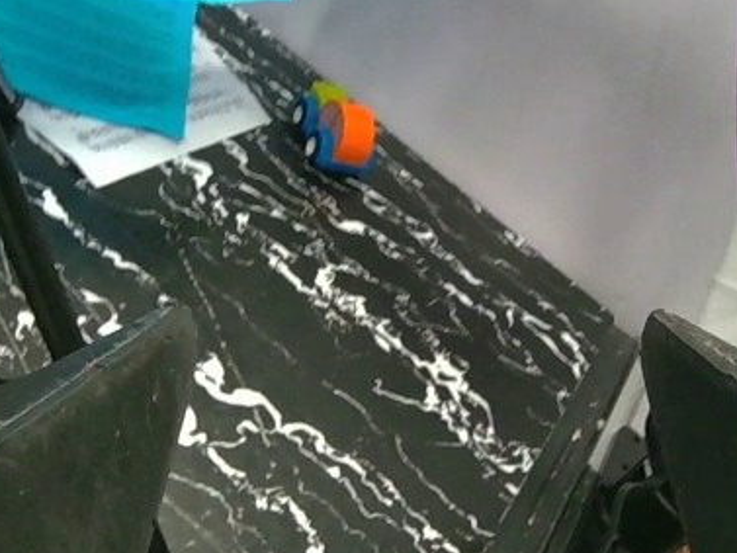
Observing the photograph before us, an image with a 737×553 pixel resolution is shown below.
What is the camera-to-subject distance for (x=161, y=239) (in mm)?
544

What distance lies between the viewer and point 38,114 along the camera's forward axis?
0.572m

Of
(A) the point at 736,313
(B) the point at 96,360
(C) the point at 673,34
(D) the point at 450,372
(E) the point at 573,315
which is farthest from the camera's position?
(E) the point at 573,315

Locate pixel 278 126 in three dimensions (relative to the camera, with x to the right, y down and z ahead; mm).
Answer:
(-83, -141, 716)

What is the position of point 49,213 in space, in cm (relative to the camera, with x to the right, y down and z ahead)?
(-20.7, -4.1, 51.3)

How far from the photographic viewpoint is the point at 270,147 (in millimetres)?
687

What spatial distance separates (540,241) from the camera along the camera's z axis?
79.7 centimetres

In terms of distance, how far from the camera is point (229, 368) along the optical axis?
0.494 metres

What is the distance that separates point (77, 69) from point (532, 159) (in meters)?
0.429

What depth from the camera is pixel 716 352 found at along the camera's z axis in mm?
115

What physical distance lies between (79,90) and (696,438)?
0.586m

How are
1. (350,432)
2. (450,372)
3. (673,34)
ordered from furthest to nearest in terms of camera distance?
(673,34)
(450,372)
(350,432)

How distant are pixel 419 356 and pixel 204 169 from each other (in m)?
0.228

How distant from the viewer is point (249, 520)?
0.427 metres

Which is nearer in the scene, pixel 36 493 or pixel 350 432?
pixel 36 493

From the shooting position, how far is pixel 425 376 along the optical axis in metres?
0.571

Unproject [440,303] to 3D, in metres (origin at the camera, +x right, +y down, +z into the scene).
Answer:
(0.061, 0.022, 0.643)

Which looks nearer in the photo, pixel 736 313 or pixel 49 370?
pixel 49 370

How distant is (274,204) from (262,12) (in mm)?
339

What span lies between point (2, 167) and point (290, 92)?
20.77 inches

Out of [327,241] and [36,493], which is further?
[327,241]

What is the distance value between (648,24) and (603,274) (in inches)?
9.98

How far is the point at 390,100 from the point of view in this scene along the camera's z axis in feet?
2.714
